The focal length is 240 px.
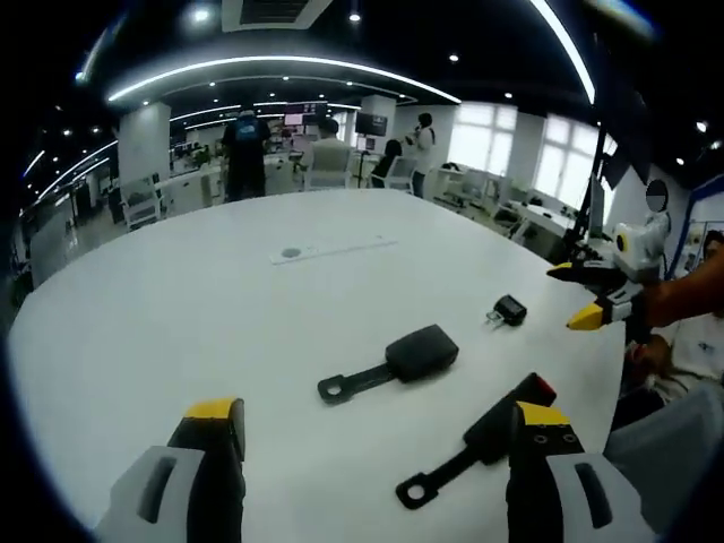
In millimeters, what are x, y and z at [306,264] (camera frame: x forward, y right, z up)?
(426, -124, 50)

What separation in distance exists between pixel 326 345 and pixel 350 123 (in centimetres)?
620.3

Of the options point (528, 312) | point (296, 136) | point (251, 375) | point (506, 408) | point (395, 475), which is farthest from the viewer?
point (296, 136)

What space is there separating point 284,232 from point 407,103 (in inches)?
243.85

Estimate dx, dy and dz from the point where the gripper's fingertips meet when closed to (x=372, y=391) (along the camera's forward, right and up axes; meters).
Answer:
(0.114, -0.004, -0.044)

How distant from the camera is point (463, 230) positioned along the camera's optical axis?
2.316ft

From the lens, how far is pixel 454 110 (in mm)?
3849

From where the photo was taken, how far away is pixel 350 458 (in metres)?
0.168

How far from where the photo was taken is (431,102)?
419.5cm

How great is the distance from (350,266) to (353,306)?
11.5 centimetres

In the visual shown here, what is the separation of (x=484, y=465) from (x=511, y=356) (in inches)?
6.48

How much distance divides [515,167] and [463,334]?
436.0 cm

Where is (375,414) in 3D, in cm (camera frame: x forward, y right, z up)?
(20.8, 0.2, -11.8)

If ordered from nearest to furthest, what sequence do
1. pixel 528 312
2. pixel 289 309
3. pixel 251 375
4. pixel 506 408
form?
pixel 506 408 < pixel 251 375 < pixel 289 309 < pixel 528 312

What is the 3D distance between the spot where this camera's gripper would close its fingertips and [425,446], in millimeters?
116

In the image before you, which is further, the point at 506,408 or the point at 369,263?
the point at 369,263

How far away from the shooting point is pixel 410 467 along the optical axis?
16.5cm

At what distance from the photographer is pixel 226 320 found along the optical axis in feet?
0.929

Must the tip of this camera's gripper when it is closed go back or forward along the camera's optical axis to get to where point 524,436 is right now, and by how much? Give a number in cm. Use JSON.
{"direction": "back", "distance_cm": 5.0}

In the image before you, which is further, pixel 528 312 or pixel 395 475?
pixel 528 312

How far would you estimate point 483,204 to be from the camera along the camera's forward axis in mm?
3261

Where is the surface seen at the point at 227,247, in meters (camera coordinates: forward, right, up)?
(0.461, -0.327, 0.099)

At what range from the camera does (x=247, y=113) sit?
1852 mm

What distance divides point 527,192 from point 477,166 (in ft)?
4.139

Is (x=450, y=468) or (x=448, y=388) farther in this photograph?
(x=448, y=388)

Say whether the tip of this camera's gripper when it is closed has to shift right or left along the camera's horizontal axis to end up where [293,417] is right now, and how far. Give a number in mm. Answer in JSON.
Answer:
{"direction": "left", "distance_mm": 78}

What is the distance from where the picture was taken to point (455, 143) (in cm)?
409.1
